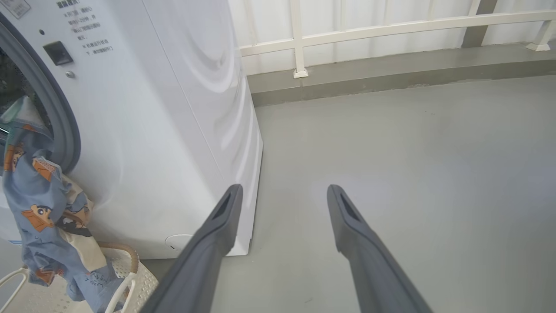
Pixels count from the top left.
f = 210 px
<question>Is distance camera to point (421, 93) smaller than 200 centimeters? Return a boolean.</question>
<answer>true</answer>
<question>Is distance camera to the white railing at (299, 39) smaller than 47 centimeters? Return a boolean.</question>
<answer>false</answer>
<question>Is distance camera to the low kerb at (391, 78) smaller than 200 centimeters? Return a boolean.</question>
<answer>true</answer>
